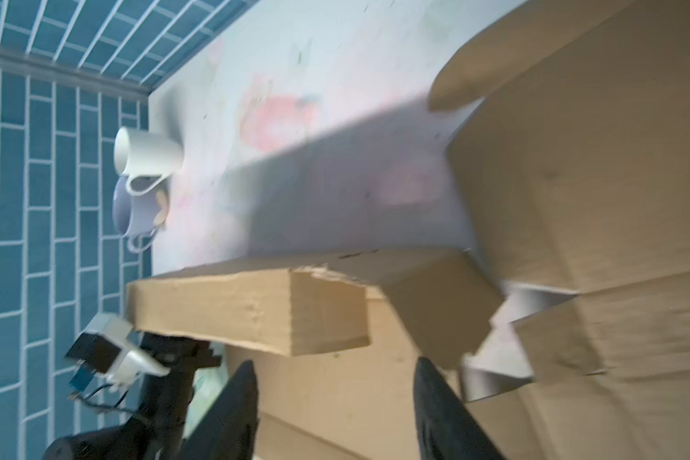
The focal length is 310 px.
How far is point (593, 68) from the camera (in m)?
0.22
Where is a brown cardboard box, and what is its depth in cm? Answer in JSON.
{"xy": [605, 153], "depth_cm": 21.8}
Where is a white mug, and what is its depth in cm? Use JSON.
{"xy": [147, 155], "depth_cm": 57.5}
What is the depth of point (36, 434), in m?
0.59
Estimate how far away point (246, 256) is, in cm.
48.9
